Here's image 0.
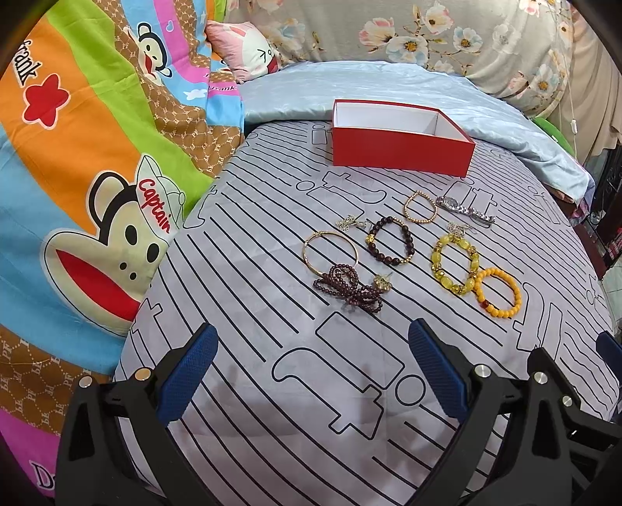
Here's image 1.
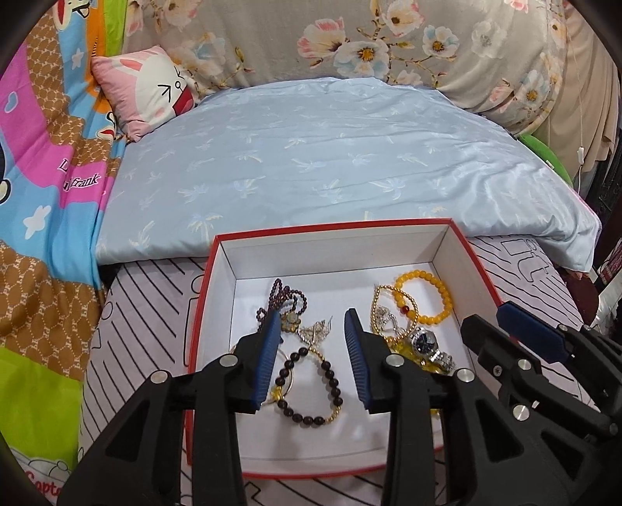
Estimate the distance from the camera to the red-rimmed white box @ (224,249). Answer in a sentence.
The red-rimmed white box @ (224,249) has a depth from the camera of 21.0 centimeters.

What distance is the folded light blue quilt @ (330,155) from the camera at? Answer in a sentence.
From the viewpoint of this photo, the folded light blue quilt @ (330,155) is 35.3 centimeters away.

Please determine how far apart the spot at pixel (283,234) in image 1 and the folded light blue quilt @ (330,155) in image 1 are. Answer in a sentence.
The distance of the spot at pixel (283,234) in image 1 from the folded light blue quilt @ (330,155) in image 1 is about 20.7 centimeters.

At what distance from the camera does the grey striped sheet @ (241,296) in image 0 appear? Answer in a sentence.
From where the picture was taken, the grey striped sheet @ (241,296) in image 0 is about 21.9 centimeters away.

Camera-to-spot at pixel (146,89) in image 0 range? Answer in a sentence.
The depth of the spot at pixel (146,89) in image 0 is 26.6 centimeters.

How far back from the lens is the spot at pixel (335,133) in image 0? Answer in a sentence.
In camera coordinates, the spot at pixel (335,133) in image 0 has a depth of 31.0 centimeters.

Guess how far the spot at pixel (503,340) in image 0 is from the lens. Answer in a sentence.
Relative to the camera, the spot at pixel (503,340) in image 0 sits at a depth of 16.3 centimeters.

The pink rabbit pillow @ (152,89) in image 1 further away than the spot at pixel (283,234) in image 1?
yes

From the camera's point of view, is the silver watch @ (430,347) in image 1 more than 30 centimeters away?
no

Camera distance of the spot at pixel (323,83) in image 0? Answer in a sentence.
The spot at pixel (323,83) in image 0 has a depth from the camera of 63.7 centimeters.

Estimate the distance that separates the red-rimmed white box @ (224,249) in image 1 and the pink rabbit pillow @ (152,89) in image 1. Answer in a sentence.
The red-rimmed white box @ (224,249) in image 1 and the pink rabbit pillow @ (152,89) in image 1 sit about 69.3 centimeters from each other.

